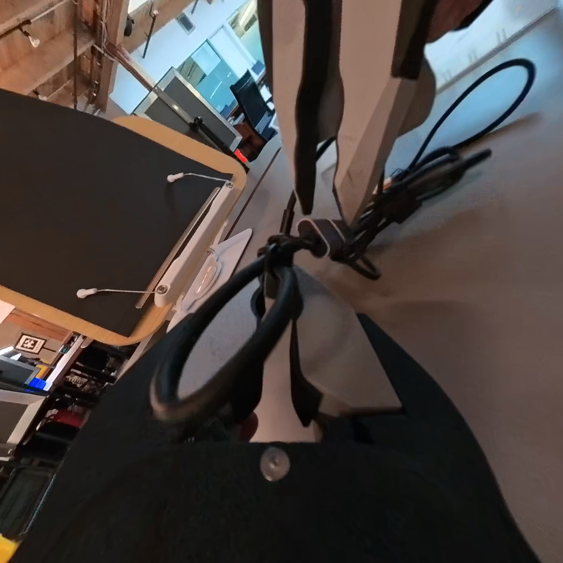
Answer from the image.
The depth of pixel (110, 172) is 0.37m.
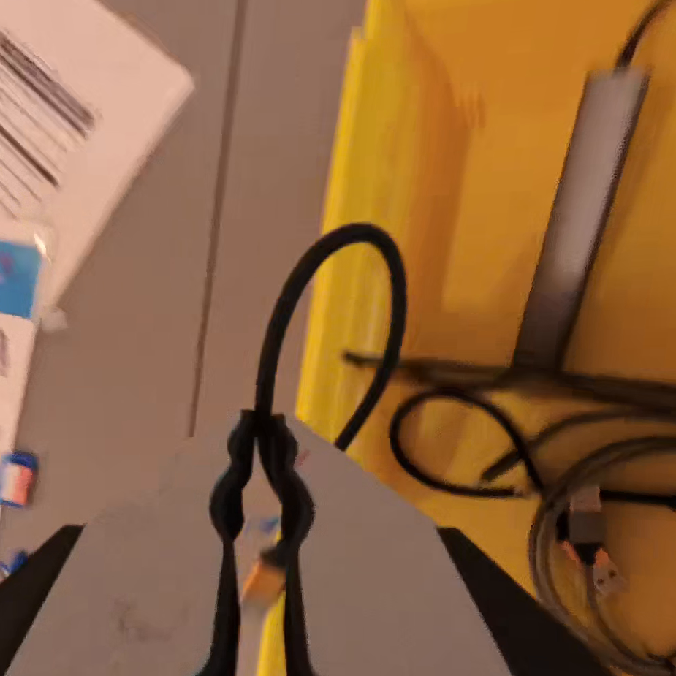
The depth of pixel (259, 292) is 0.35m.
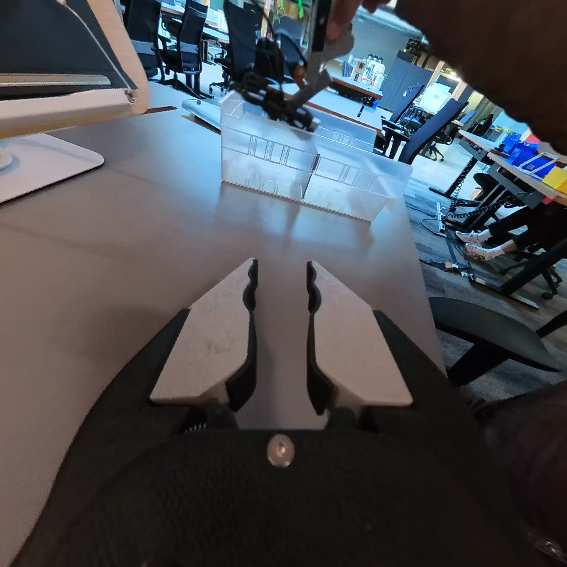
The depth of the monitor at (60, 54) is 0.21m.
